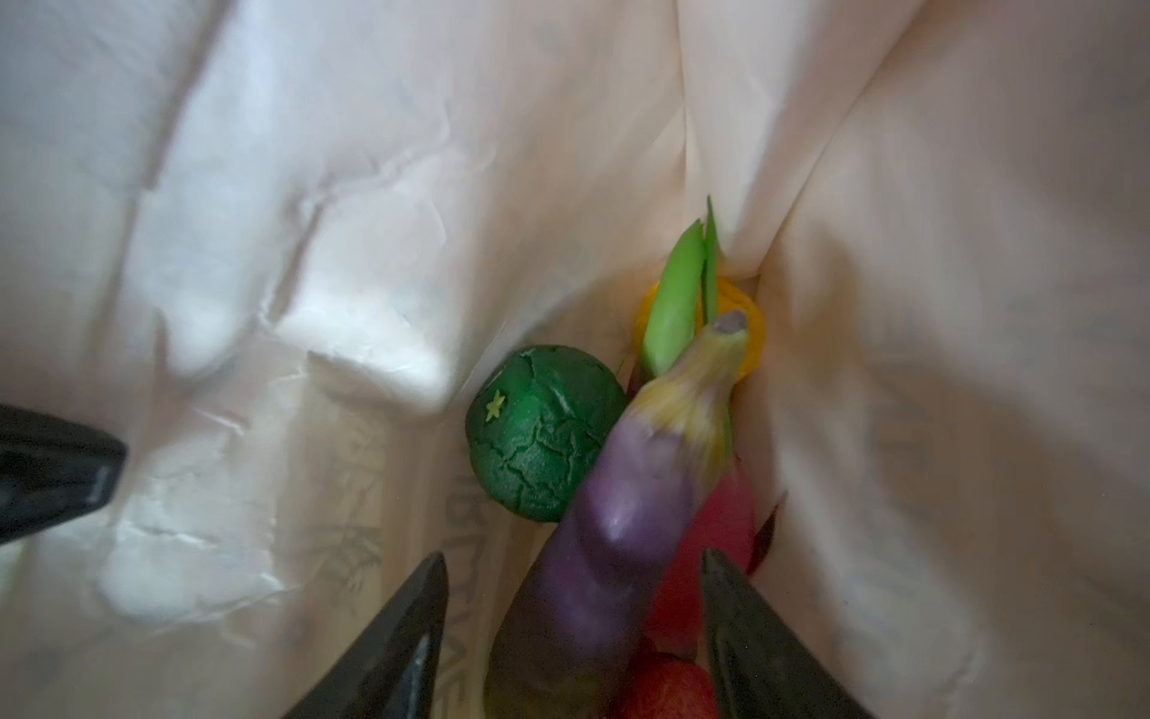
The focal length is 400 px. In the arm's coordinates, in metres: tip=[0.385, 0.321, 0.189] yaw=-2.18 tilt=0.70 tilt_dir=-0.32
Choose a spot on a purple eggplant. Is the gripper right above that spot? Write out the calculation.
Purple eggplant: at (569, 635)
Going straight down, the gripper lands at: (586, 548)
Gap right in the image ≈ -0.007 m
Gap up in the image ≈ -0.025 m
Image right, in the arm's axes = (cos(yaw), sin(yaw)) = (cos(-2.18), sin(-2.18)) = (-0.572, -0.820)
Image up, in the arm's axes = (-sin(yaw), cos(yaw)) = (0.820, -0.572)
Move = gap right * image right + gap up * image up = -0.007 * (-0.572, -0.820) + (-0.025) * (0.820, -0.572) = (-0.016, 0.020) m
Goal = tip + move = (0.385, 0.321) + (-0.016, 0.020) = (0.369, 0.341) m
Length of the move = sqrt((-0.016)^2 + 0.020^2) = 0.026 m
Lined up (within 0.02 m)? 0.026 >= 0.02, so no
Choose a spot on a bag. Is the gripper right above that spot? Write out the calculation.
Bag: at (317, 201)
Going straight down, the gripper lands at: (586, 548)
Gap right in the image ≈ -0.044 m
Gap up in the image ≈ 0.078 m
Image right, in the arm's axes = (cos(yaw), sin(yaw)) = (cos(-2.18), sin(-2.18)) = (-0.572, -0.820)
Image up, in the arm's axes = (-sin(yaw), cos(yaw)) = (0.820, -0.572)
Move = gap right * image right + gap up * image up = -0.044 * (-0.572, -0.820) + 0.078 * (0.820, -0.572) = (0.089, -0.009) m
Goal = tip + move = (0.385, 0.321) + (0.089, -0.009) = (0.474, 0.312) m
Length of the move = sqrt(0.089^2 + (-0.009)^2) = 0.089 m
Lined up (within 0.02 m)? 0.089 >= 0.02, so no
